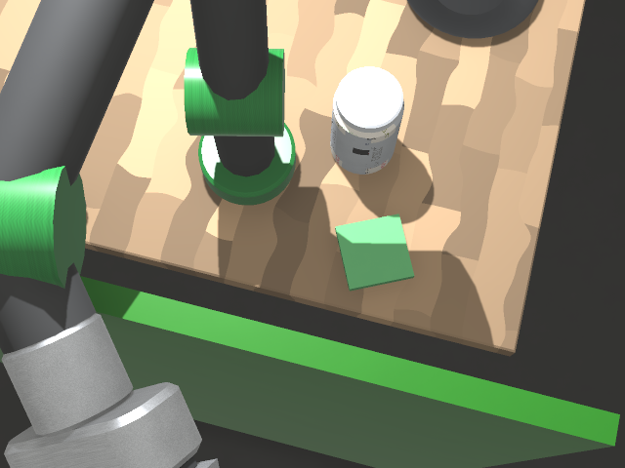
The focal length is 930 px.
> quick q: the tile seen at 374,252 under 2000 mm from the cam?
Yes.
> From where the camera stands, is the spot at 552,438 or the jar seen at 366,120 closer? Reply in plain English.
In this photo, of the spot at 552,438 and the jar seen at 366,120, the one closer to the camera is the spot at 552,438.
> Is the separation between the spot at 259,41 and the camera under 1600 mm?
Yes.
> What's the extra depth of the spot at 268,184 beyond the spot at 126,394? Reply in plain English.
Along the depth axis, the spot at 268,184 lies beyond the spot at 126,394 by 394 mm.
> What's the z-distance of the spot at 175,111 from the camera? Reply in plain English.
The distance from the camera to the spot at 175,111 is 1004 mm.
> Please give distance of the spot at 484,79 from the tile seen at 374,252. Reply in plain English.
The distance from the spot at 484,79 to the tile seen at 374,252 is 235 mm.
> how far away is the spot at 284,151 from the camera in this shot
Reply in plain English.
The spot at 284,151 sits 955 mm from the camera.
